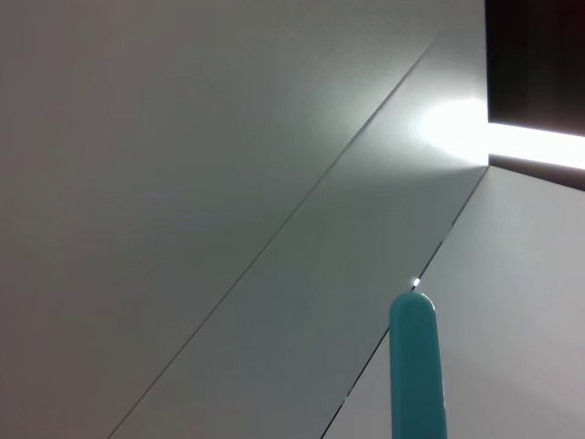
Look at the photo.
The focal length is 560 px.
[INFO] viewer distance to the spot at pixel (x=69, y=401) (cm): 46
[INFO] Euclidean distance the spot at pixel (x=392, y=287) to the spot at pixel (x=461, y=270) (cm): 17
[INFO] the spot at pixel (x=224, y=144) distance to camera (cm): 53
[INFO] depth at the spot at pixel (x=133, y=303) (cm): 49
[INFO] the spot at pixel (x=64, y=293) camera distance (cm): 43
